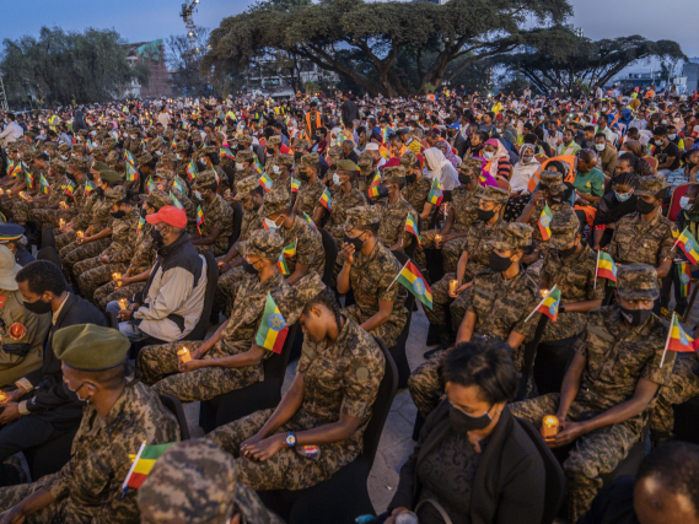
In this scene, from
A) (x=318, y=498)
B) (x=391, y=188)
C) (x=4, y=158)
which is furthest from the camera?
(x=4, y=158)

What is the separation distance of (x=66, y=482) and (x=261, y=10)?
40768 millimetres

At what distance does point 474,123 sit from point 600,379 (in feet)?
40.4

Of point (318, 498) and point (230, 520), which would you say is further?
point (318, 498)

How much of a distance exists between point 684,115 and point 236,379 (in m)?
16.3

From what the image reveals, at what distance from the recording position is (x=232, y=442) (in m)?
2.83

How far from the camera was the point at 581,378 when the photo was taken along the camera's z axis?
3.09 m

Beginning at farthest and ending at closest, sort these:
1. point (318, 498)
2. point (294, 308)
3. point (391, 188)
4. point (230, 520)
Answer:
point (391, 188)
point (294, 308)
point (318, 498)
point (230, 520)

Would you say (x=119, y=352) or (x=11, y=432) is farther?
(x=11, y=432)

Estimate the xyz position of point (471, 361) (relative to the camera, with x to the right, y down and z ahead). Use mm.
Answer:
(505, 413, 2001)

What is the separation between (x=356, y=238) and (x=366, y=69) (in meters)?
44.4

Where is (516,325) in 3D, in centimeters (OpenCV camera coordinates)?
(121, 46, 350)

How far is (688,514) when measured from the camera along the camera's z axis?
1.55 meters

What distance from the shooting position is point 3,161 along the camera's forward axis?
11.7 meters

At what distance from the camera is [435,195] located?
21.4ft

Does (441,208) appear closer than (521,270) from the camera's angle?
No

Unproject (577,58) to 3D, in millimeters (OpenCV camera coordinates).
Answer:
(20864, -18616, 44036)

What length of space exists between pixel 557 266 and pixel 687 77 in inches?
2576

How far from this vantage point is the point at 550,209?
532 centimetres

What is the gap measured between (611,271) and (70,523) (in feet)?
12.7

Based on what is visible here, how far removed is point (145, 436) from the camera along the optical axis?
220cm

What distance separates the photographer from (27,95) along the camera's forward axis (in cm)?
5126

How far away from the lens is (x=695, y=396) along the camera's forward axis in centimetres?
317
